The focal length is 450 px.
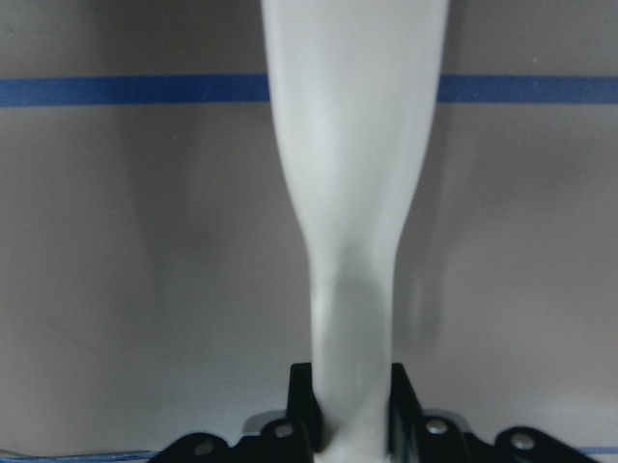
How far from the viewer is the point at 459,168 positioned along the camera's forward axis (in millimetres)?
179

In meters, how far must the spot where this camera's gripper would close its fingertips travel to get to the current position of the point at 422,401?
0.127

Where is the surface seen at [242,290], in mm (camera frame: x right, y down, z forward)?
(-33, 28, 214)

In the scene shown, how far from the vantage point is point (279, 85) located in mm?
137

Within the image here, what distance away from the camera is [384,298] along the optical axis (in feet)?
0.462

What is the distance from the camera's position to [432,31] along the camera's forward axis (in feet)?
0.437

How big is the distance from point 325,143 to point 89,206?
11.1 cm

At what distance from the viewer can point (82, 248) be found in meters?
0.198

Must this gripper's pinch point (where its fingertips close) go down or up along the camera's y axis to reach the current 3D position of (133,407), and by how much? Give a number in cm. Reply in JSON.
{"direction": "down", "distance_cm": 4.6}

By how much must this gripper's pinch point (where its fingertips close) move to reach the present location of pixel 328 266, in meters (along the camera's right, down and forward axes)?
(-0.007, -0.047, -0.020)

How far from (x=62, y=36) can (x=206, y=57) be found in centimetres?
4.7

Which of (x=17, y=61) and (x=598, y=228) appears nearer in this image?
(x=17, y=61)

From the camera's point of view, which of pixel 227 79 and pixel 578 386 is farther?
pixel 578 386

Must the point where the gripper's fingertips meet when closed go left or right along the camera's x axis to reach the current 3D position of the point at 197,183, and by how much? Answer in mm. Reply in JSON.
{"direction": "left", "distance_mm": 58}

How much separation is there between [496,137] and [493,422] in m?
0.195

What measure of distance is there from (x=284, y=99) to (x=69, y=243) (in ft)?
0.404

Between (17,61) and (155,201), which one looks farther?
(155,201)

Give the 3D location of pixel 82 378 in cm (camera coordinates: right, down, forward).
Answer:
(-12.7, 8.1, 24.9)

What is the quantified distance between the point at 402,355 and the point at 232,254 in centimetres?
11.0

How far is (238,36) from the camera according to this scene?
0.149 meters

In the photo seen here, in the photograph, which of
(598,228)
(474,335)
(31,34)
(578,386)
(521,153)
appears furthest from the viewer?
(578,386)

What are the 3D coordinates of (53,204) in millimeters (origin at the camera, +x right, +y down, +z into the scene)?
(-107, -12, 185)

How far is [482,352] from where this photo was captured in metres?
0.243

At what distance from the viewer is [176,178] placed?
0.179 m

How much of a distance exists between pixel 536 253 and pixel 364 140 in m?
0.119

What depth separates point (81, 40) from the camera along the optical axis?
14.9 cm

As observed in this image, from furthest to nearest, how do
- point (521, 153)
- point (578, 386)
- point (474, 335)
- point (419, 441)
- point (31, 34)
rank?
point (578, 386) → point (474, 335) → point (521, 153) → point (31, 34) → point (419, 441)
